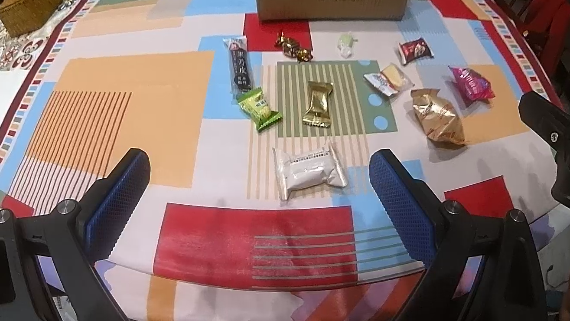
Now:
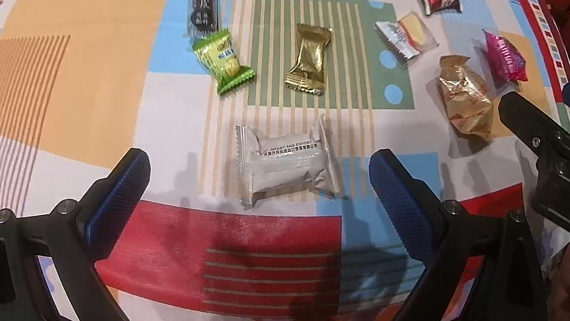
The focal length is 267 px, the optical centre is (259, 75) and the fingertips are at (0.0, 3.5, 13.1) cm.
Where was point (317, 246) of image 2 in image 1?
[335, 228]
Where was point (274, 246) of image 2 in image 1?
[304, 230]
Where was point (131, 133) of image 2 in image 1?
[192, 160]
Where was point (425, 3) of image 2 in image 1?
[402, 55]
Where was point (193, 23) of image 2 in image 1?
[236, 84]
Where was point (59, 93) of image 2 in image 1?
[124, 135]
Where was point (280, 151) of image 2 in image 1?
[303, 158]
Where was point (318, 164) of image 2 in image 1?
[330, 165]
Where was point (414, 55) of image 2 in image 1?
[393, 93]
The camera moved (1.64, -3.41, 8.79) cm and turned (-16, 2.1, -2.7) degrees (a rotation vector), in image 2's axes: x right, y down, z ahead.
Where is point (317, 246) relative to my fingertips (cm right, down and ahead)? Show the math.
In image 1: (335, 228)
Lens distortion: large, but it mostly cancels out here
With the camera's turn undone = (335, 228) rotated by (16, -2.1, 2.7) degrees = (312, 142)
Parallax in y = 142 - 246 = -104 px
Pixels from centre = 142 - 75 = 67 px
Depth = (focal length * move down - pixels from centre * move ahead) / parallax = (267 * (-3.41) - 67 * 8.79) / (-104) = (-910.47 - 588.93) / (-104) = -1499.4 / (-104) = 14.4 cm
Right of the camera: about 3.7 cm
Down from the camera: about 11.0 cm
Offset = (right, down, depth) - fingertips = (3.7, 11.0, 14.4) - (0.0, 3.5, 13.1) = (3.7, 7.5, 1.3) cm
Between the fingers? no
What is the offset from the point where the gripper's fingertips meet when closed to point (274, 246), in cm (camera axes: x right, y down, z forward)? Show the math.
In image 1: (304, 230)
Lens distortion: large, but it mostly cancels out here
With the camera's turn undone = (304, 230) rotated by (16, -2.1, 2.7) degrees = (285, 143)
Parallax in y = 143 - 246 = -103 px
Pixels from centre = 143 - 75 = 68 px
Depth = (focal length * move down - pixels from centre * move ahead) / parallax = (267 * (-3.41) - 68 * 8.79) / (-103) = (-910.47 - 597.72) / (-103) = -1508.19 / (-103) = 14.6 cm
Right of the camera: about 1.0 cm
Down from the camera: about 10.9 cm
Offset = (right, down, depth) - fingertips = (1.0, 10.9, 14.6) - (0.0, 3.5, 13.1) = (1.0, 7.4, 1.5) cm
Between the fingers? no
